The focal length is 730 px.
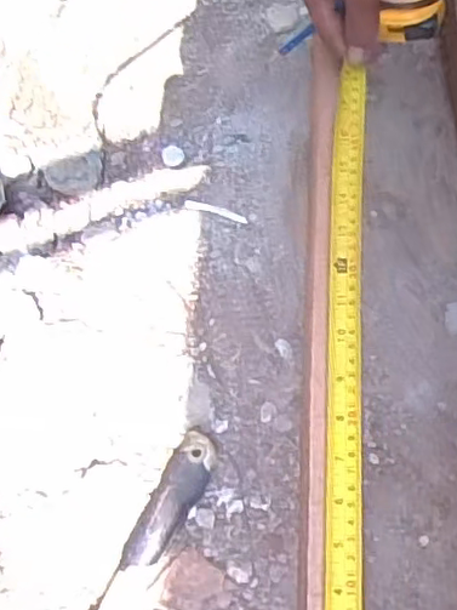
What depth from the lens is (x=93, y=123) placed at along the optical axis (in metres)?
0.65

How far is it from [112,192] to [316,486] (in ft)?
0.98

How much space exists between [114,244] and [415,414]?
275 mm

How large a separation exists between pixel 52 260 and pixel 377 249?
26.3cm

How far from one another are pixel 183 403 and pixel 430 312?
0.20 meters

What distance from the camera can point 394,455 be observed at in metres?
0.54

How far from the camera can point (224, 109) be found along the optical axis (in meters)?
0.65

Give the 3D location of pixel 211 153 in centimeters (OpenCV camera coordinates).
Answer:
(-1.5, -13.5, 64.2)

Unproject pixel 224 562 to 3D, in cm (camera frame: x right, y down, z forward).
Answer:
(-0.2, 17.5, 52.1)

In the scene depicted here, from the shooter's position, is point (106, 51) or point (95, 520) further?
point (106, 51)

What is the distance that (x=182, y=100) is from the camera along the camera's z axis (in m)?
0.67

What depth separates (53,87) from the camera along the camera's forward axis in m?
0.66

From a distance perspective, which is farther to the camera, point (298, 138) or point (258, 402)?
point (298, 138)

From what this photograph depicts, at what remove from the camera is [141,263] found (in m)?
0.60

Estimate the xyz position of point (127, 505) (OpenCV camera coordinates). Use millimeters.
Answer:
(-69, 138, 530)

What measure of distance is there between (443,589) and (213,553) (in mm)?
157

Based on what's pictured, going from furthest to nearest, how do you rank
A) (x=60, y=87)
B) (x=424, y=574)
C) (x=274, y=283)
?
(x=60, y=87) → (x=274, y=283) → (x=424, y=574)

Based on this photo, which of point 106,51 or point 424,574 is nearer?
point 424,574

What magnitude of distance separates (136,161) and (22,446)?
0.830 feet

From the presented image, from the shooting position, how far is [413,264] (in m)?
0.58

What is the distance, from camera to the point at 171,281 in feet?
1.96

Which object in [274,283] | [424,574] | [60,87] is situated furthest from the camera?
[60,87]

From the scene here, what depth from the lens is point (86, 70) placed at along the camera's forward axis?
68.1 cm
